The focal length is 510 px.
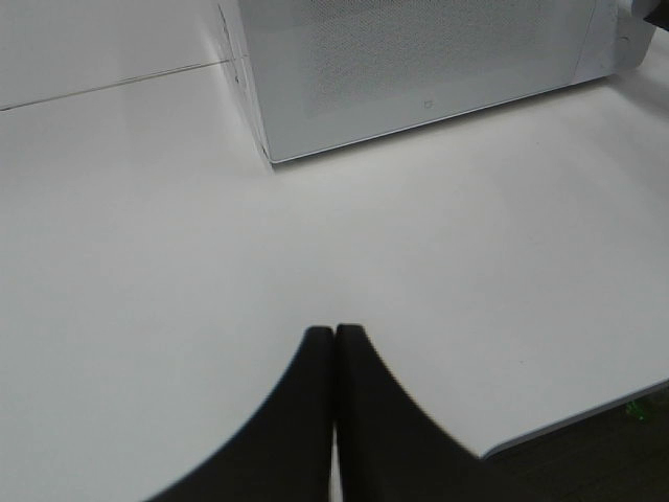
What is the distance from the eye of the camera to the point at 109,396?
0.383 metres

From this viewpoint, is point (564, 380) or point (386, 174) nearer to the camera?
point (564, 380)

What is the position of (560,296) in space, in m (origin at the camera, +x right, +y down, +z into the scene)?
(0.181, 0.054, 0.412)

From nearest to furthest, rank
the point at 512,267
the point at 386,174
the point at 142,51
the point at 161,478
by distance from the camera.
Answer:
the point at 161,478 → the point at 512,267 → the point at 386,174 → the point at 142,51

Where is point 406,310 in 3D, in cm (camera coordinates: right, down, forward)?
(5.9, 6.6, 41.4)

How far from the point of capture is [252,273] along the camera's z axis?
449mm

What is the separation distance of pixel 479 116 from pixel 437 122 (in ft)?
0.154

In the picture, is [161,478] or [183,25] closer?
[161,478]

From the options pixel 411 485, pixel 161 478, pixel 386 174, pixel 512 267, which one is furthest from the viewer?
pixel 386 174

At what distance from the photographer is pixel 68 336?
421mm

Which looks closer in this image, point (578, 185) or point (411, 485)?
point (411, 485)

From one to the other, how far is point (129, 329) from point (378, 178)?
10.54 inches

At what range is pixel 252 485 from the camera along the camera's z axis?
0.061 m

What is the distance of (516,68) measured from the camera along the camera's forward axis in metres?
0.532

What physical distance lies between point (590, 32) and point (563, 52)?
0.030 m

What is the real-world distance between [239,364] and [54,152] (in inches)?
14.21

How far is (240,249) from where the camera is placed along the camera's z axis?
18.46 inches

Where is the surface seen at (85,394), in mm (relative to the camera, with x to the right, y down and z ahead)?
(-183, 123, 386)

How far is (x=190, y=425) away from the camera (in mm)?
365

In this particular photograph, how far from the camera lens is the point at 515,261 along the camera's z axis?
0.437m

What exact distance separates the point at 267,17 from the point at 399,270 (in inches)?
9.16

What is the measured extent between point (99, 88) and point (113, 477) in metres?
0.494

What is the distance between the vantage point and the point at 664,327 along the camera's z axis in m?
0.388
